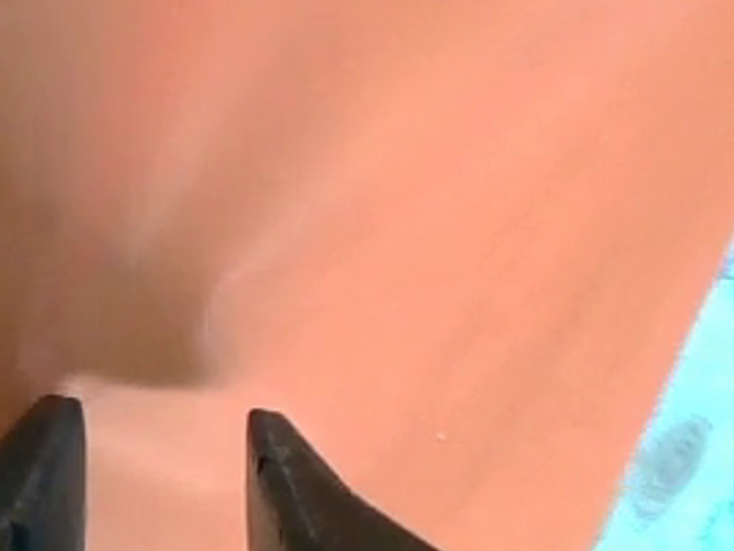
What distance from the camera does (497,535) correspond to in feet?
0.813

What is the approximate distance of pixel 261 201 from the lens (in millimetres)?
163

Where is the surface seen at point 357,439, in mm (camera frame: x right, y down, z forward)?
(-2, 30, 199)

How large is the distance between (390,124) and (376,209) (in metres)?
0.014

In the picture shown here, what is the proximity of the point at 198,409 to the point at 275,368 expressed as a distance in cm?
1.6

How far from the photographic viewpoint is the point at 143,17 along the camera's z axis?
0.140 metres

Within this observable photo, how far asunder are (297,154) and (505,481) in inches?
4.23

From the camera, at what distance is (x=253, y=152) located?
0.159 m

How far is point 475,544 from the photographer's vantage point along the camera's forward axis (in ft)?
0.793

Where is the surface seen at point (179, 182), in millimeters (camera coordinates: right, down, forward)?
(-27, -13, 152)

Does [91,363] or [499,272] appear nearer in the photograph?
[91,363]

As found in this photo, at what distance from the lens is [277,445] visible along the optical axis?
12.3 cm

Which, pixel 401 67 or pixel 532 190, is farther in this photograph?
pixel 532 190

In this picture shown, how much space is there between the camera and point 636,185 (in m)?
0.236

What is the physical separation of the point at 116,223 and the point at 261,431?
1.51 inches

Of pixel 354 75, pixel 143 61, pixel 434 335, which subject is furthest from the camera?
pixel 434 335

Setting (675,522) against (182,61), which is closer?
(182,61)

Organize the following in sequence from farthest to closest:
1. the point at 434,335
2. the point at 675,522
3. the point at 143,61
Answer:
the point at 675,522
the point at 434,335
the point at 143,61

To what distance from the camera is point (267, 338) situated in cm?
17.4

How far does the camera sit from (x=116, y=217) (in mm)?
147

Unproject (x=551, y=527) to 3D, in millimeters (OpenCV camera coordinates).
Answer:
(42, 60, 265)
